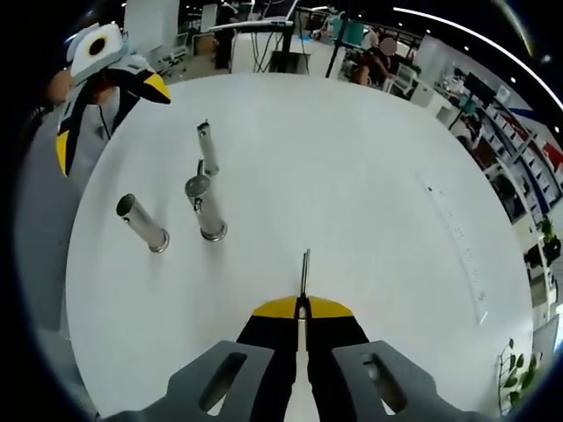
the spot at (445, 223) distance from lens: 9 inches
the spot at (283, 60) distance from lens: 60 inches
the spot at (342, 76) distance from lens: 73 inches
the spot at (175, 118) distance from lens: 10 inches
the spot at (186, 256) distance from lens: 6 inches
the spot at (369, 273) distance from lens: 7 inches
